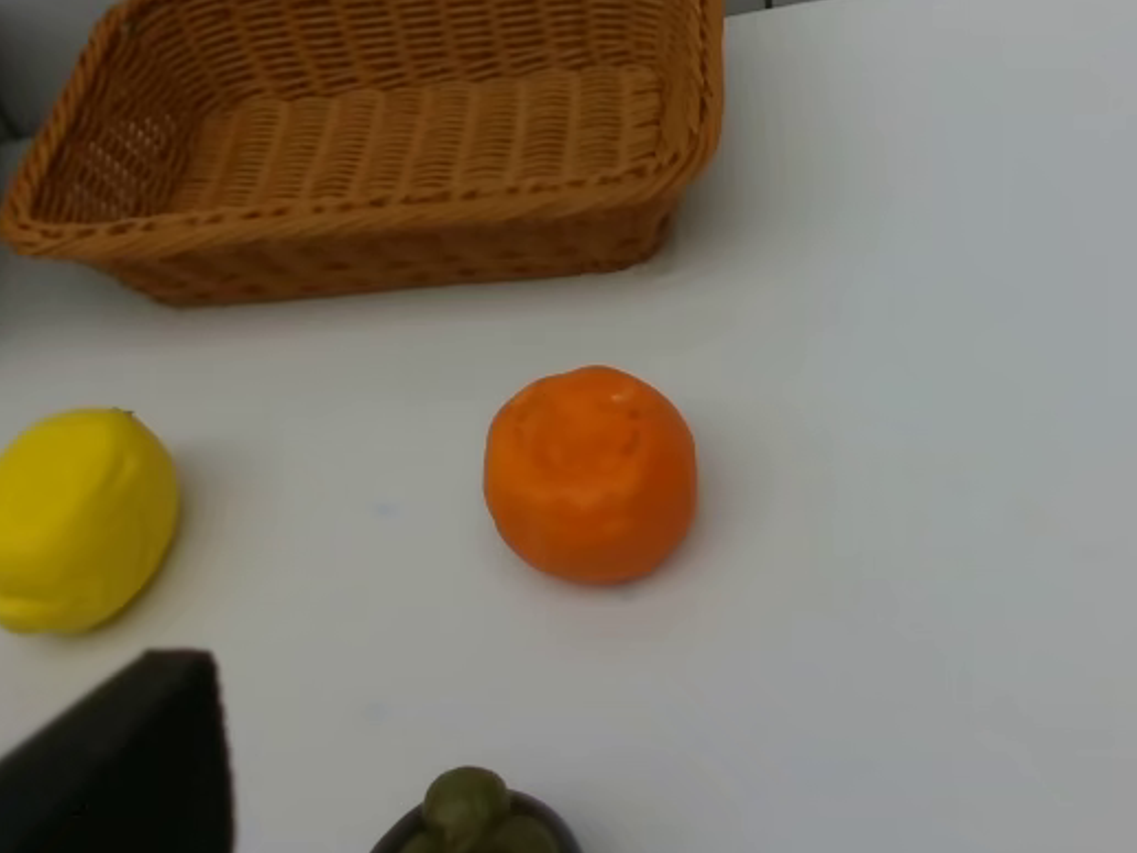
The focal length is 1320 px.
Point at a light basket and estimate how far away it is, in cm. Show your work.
Position in the image: (366, 240)
Opposite edges: (22, 162), (724, 87)
Span in pixels = √((724 - 22)² + (162 - 87)²) = 706 px
Real span ≈ 29.1 cm
Depth = focal length × real span / span in pixels = 1320 × 29.1 / 706 = 54.4 cm
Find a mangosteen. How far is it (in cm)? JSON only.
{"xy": [476, 840], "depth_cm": 33.5}
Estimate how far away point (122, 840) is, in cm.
10.0
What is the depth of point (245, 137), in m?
0.659
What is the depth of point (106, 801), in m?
0.097
